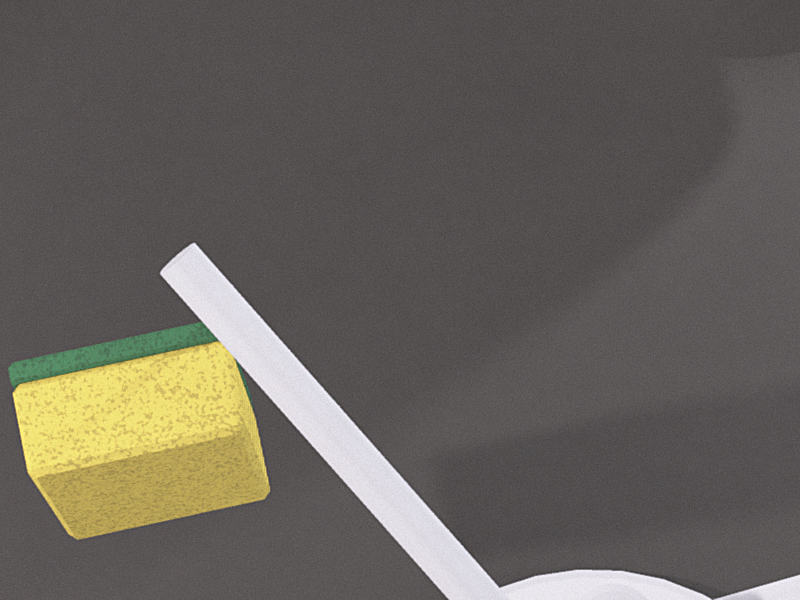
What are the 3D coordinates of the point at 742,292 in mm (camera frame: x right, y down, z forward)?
(112, -2, 1201)

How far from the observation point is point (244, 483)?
104.4cm

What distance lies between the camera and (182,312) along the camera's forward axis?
1207 millimetres

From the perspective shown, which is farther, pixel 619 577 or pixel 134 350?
pixel 619 577

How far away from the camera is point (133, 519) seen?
1058 mm

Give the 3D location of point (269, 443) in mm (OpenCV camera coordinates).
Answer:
(-42, 47, 1194)

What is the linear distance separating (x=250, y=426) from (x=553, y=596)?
0.182 m

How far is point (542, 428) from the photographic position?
1192 millimetres

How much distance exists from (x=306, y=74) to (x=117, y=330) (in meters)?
0.107

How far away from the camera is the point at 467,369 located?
119.8cm

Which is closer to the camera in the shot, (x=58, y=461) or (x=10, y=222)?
(x=58, y=461)

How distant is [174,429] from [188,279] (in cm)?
5.6

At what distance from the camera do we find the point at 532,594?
1.164 metres

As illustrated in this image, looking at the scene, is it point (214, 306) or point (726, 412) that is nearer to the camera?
point (214, 306)

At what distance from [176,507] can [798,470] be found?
0.232 m

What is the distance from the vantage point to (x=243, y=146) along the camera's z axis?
4.003ft

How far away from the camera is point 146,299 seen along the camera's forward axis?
1.208 metres
